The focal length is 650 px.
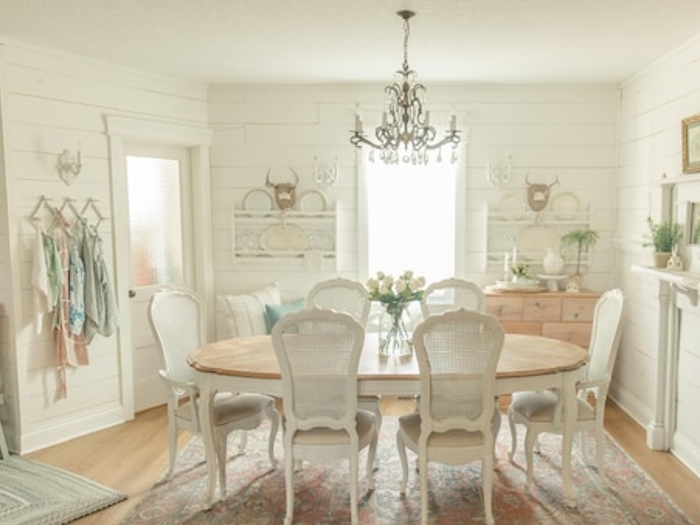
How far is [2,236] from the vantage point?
13.5 feet

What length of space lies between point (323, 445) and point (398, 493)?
2.09 ft

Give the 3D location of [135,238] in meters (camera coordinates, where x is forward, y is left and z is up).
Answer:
(5.00, 1.58, 0.17)

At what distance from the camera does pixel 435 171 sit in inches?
211

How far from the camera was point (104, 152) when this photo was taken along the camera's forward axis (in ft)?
15.3

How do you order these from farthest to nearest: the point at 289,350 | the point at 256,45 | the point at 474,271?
the point at 474,271, the point at 256,45, the point at 289,350

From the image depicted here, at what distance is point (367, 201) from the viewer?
211 inches

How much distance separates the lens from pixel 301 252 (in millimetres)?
5435

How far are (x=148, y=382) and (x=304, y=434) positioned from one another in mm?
2388

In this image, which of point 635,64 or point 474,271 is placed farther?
point 474,271

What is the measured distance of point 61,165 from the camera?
14.2 feet

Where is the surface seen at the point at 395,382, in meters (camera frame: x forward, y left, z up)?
(3.04, -0.21, -0.57)

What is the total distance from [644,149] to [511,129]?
1.10m

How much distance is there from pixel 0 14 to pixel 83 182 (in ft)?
3.95

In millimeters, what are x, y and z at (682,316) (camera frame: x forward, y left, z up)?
(3695, -1959, -314)

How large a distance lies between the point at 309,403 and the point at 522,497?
123 cm

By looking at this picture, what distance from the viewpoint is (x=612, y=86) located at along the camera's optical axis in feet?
16.7

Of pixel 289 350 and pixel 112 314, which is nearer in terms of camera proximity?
pixel 289 350

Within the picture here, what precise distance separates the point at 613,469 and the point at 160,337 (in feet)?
8.57

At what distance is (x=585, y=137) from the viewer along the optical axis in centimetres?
515

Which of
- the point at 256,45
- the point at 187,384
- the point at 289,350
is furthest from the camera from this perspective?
the point at 256,45

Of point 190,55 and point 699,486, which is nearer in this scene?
point 699,486

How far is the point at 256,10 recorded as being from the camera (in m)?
3.38
